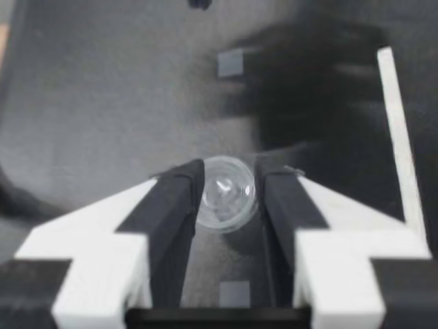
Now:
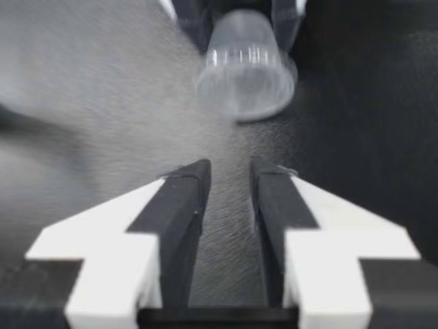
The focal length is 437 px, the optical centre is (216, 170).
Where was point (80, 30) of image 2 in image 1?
[103, 142]
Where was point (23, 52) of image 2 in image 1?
[55, 153]
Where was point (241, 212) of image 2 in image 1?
[213, 293]
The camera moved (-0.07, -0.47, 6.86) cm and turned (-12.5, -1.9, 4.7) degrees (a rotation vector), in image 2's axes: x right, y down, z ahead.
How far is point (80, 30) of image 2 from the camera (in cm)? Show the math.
In image 1: (103, 142)
Lens distortion: small
Without the rotation = (103, 142) rotated by (12.5, 1.9, -4.7) degrees = (109, 53)
Parallax in x = 109 - 80 = 29 px
Pixels from centre = 109 - 216 = -107 px
Depth = (focal length * move right - pixels from centre * move ahead) / parallax = (437 * (-0.07) - (-107) * 6.86) / 29 = (-30.59 - (-734.02)) / 29 = 703.43 / 29 = 24.3 cm
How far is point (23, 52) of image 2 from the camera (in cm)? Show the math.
In image 1: (55, 153)
Lens distortion: small
Without the rotation = (55, 153) rotated by (12.5, 1.9, -4.7) degrees = (62, 69)
Parallax in x = 62 - 23 = 39 px
Pixels from centre = 62 - 216 = -154 px
Depth = (focal length * move right - pixels from centre * move ahead) / parallax = (437 * (-0.07) - (-154) * 6.86) / 39 = (-30.59 - (-1056.44)) / 39 = 1025.85 / 39 = 26.3 cm
